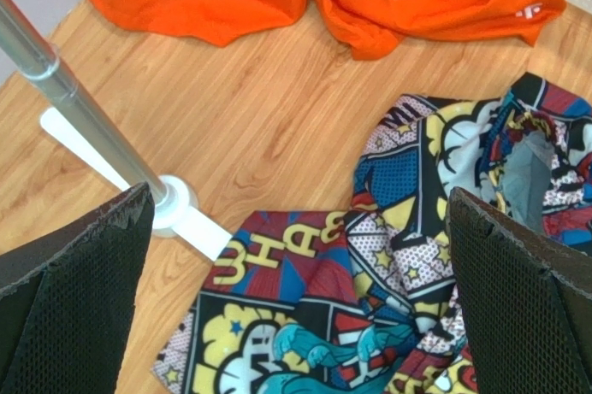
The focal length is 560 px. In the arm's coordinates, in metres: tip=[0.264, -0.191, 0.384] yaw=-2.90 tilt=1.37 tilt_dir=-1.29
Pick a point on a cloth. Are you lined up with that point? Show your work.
Cloth: at (317, 346)
Where the gripper would land if lowered straight down: (374, 351)
Gap right in the picture ≈ -0.047 m
Gap up in the picture ≈ 0.005 m
Picture right, in the arm's axes = (cos(yaw), sin(yaw)) = (cos(-2.90), sin(-2.90)) = (-0.971, -0.239)
Picture up, in the arm's axes = (-sin(yaw), cos(yaw)) = (0.239, -0.971)
Move = gap right × picture right + gap up × picture up = -0.047 × (-0.971, -0.239) + 0.005 × (0.239, -0.971) = (0.047, 0.006) m
New position = tip + move = (0.264, -0.191) + (0.047, 0.006) = (0.311, -0.185) m
Distance to move = √(0.047² + 0.006²) = 0.047 m
Lined up (within 0.02 m)? 0.047 ≥ 0.02, so no
